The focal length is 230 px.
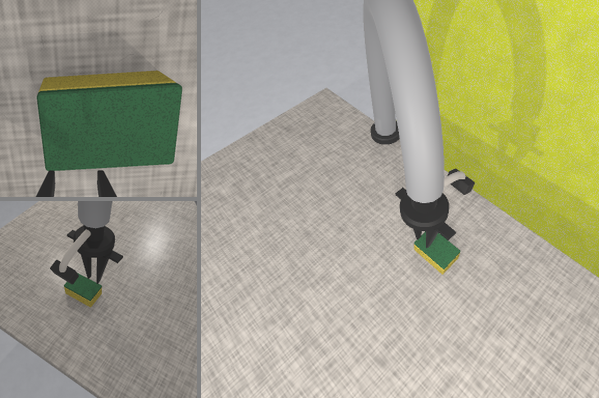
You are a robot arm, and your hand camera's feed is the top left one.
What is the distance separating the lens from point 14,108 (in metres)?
0.168

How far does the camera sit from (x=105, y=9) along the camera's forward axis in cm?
15.1

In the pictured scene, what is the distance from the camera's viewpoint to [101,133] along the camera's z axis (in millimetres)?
142

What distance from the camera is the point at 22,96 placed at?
0.543ft

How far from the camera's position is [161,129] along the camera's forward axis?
0.146 m

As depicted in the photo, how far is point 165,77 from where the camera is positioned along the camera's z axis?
15.1cm

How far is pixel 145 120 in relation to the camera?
0.142 meters
